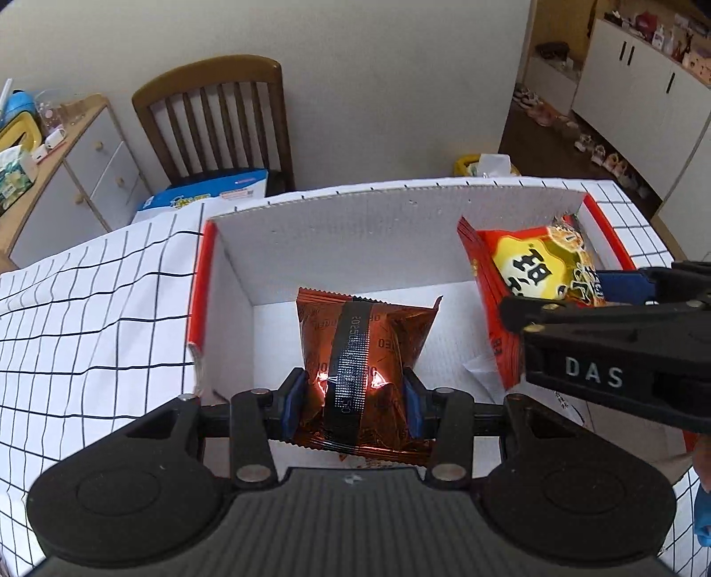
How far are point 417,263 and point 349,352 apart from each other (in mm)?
144

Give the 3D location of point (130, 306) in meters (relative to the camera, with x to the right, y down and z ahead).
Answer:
(-0.214, 0.010, 0.272)

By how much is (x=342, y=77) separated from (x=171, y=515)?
3.284 feet

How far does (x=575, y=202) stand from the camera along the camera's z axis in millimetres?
207

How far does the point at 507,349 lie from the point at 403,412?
77 millimetres

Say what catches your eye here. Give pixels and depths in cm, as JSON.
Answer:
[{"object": "copper foil packet", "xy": [360, 337], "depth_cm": 13.2}]

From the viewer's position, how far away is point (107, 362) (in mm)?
244

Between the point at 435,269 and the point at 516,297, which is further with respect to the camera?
the point at 435,269

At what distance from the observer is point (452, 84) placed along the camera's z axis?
85.7 cm

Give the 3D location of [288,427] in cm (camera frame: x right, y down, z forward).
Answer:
(-2.0, 4.2, 9.9)

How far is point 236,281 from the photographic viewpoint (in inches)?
9.04

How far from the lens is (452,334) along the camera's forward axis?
257 mm

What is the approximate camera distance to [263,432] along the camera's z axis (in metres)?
0.076

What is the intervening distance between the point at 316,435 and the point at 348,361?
3.2cm

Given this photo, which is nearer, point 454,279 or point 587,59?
point 454,279

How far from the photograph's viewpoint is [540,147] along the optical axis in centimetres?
171.4

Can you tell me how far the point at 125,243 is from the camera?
1.068 feet

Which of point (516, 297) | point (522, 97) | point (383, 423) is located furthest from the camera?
point (522, 97)
